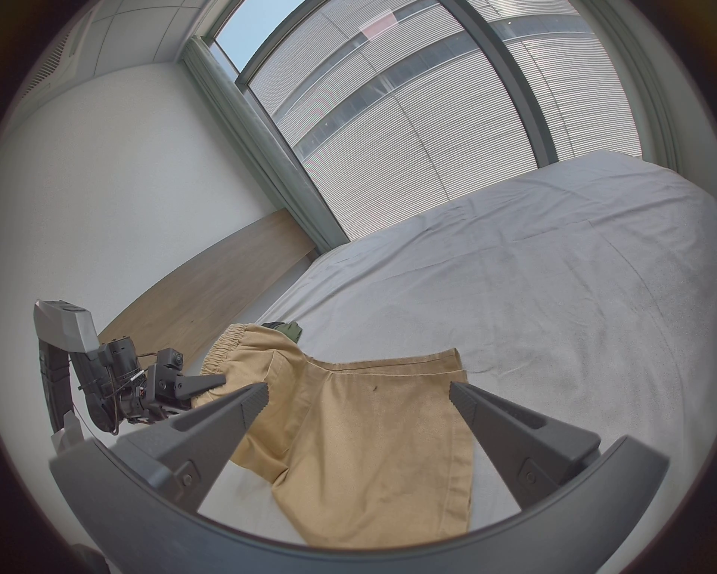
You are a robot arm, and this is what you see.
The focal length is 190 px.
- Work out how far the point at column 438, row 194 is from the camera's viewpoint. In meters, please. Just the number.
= 1.036
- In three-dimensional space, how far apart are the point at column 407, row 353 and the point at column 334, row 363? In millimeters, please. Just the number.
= 164
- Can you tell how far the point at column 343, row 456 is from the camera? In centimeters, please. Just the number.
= 20.8
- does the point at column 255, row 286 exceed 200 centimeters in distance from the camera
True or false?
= False.
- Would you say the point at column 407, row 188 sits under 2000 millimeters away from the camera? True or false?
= True.
